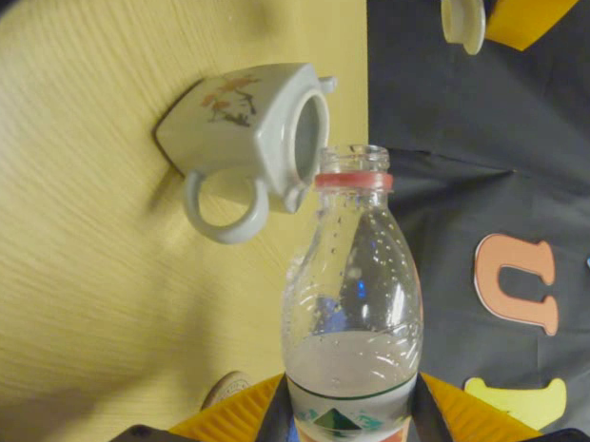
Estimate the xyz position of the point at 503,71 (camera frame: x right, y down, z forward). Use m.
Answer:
(0.633, -0.583, 0.701)

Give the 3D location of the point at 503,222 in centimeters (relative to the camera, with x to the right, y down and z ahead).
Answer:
(65.1, -0.5, 79.3)

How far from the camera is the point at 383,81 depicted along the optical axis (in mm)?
897

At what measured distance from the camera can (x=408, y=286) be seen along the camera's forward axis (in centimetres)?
10.0

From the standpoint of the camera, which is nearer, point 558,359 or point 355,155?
point 355,155

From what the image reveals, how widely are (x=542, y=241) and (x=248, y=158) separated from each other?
3.379ft

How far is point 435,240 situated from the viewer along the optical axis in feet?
2.54

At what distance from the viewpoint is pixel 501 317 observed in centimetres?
59.5

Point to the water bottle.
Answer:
(352, 323)

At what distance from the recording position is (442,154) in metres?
1.04

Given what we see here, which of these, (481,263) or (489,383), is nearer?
(489,383)

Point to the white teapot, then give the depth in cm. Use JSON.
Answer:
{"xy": [245, 133], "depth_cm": 8.5}

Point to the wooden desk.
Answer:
(61, 276)

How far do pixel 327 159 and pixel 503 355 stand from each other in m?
0.74

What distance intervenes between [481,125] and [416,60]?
0.35 metres

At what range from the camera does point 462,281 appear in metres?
0.68

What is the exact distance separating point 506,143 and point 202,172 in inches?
45.11

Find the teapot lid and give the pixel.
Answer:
(462, 17)

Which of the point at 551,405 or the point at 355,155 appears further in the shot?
the point at 551,405

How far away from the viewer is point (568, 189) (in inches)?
34.94

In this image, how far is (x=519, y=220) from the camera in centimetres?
79.7
